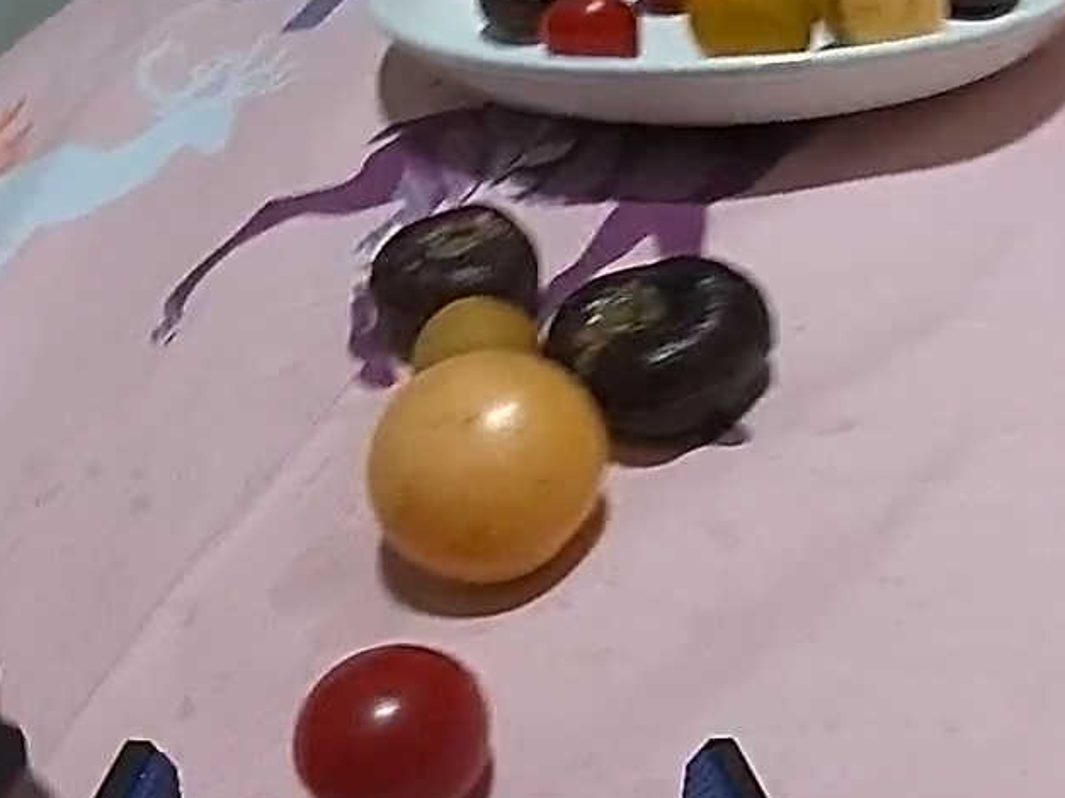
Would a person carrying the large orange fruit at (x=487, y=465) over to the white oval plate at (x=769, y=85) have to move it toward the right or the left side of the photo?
right

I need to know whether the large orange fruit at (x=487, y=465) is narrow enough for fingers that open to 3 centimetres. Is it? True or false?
false

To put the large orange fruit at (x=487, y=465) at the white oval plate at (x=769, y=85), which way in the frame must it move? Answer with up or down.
up

